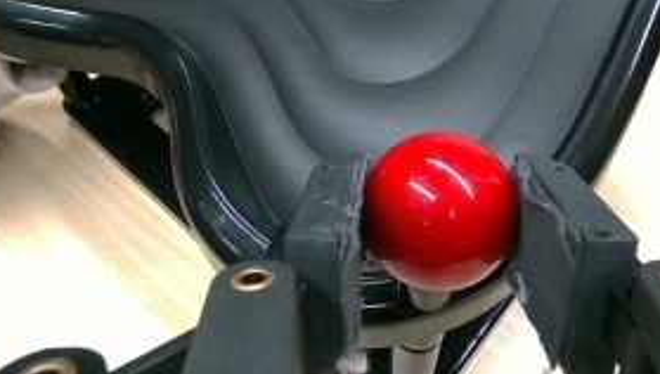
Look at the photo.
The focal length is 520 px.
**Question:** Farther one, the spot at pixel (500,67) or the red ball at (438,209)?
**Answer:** The spot at pixel (500,67), it's more distant.

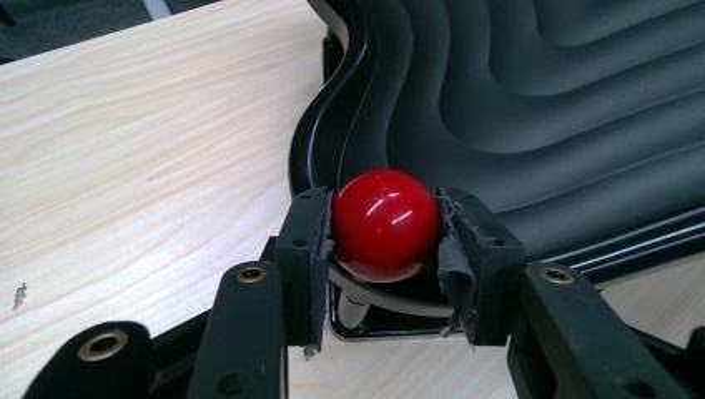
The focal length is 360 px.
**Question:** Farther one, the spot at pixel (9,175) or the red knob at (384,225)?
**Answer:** The spot at pixel (9,175), it's more distant.

